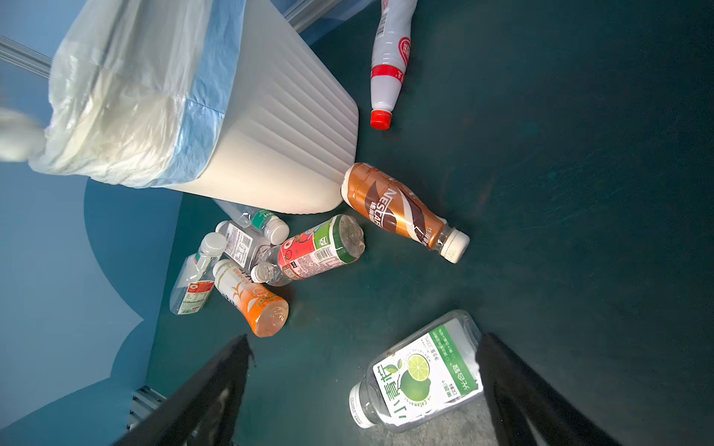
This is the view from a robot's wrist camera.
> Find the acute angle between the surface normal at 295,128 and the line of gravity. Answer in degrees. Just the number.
85
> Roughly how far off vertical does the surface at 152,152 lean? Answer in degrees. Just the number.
6
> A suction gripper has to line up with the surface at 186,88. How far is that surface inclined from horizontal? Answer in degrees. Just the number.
90
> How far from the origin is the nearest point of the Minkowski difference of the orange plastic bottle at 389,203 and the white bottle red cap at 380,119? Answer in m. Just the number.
0.07
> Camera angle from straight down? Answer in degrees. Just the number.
37
